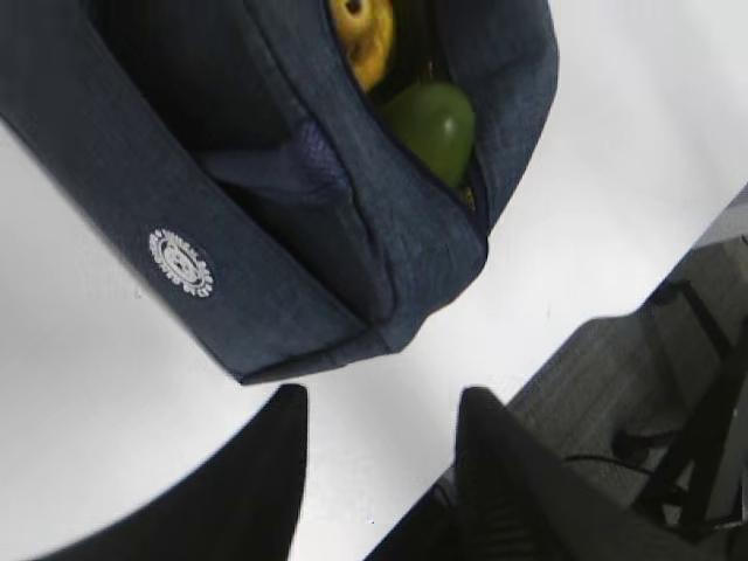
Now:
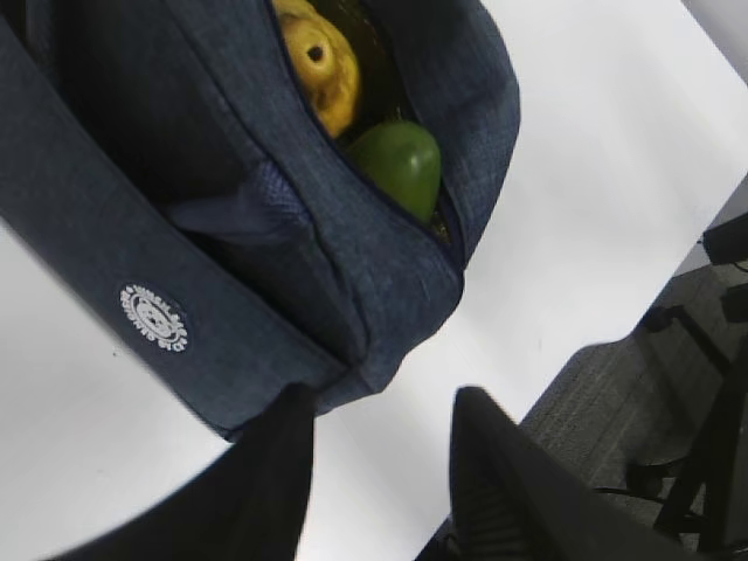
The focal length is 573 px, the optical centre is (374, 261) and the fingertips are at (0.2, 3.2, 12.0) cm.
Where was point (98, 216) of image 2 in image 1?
[132, 159]
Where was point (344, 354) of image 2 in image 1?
[365, 313]
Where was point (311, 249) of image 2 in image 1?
[348, 213]
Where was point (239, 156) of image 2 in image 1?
[282, 113]
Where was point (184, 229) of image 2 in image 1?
[218, 180]
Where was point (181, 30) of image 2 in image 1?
out of view
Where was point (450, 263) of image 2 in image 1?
[477, 232]
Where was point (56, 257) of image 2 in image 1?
[85, 195]
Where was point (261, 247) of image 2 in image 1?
[296, 205]
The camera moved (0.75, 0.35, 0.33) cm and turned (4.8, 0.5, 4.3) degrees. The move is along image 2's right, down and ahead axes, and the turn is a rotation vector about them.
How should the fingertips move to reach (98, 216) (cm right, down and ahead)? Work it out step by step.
Same point in image 1: (132, 159)
Lens distortion: small
Without the rotation = (132, 159) rotated by (-4.8, -0.5, -4.3) degrees = (123, 226)
Shift in x = 123 - 98 = 25 px
Pixels from centre = 123 - 374 = -251 px
Depth = (focal length × move right - pixels from centre × move ahead) / shift = (573 × 0.75 - (-251) × 0.33) / 25 = (429.75 - (-82.83)) / 25 = 512.58 / 25 = 20.5 cm
Right of the camera = (x - centre x) × depth / focal length = (98 - 374) × 20.5 / 573 = -9.9 cm
Down from the camera = (y - centre y) × depth / focal length = (216 - 261) × 20.5 / 573 = -1.6 cm
From the fingertips = (right, down, depth) - fingertips = (-9.9, -1.6, 20.5) - (0.2, 3.2, 12.0) = (-10.1, -4.8, 8.5) cm
If I closed now, would that point be between the fingertips? no
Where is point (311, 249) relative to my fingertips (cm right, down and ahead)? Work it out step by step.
Same point in image 1: (348, 213)
Lens distortion: small
Without the rotation = (348, 213) rotated by (-4.8, -0.5, -4.3) degrees = (341, 263)
Shift in x = 341 - 311 = 30 px
Pixels from centre = 341 - 374 = -33 px
Depth = (focal length × move right - pixels from centre × move ahead) / shift = (573 × 0.75 - (-33) × 0.33) / 30 = (429.75 - (-10.89)) / 30 = 440.64 / 30 = 14.7 cm
Right of the camera = (x - centre x) × depth / focal length = (311 - 374) × 14.7 / 573 = -1.6 cm
Down from the camera = (y - centre y) × depth / focal length = (249 - 261) × 14.7 / 573 = -0.3 cm
From the fingertips = (right, down, depth) - fingertips = (-1.6, -0.3, 14.7) - (0.2, 3.2, 12.0) = (-1.8, -3.5, 2.7) cm
If I closed now, would that point be between the fingertips? no
